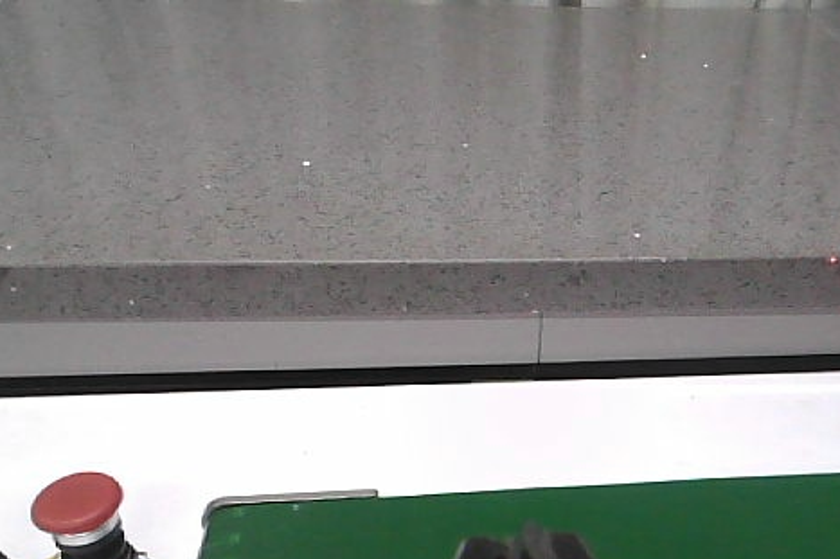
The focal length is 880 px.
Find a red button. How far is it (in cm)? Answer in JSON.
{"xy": [80, 502], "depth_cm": 39.9}
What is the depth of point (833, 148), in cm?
69.7
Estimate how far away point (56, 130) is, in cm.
68.6
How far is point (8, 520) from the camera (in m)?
0.489
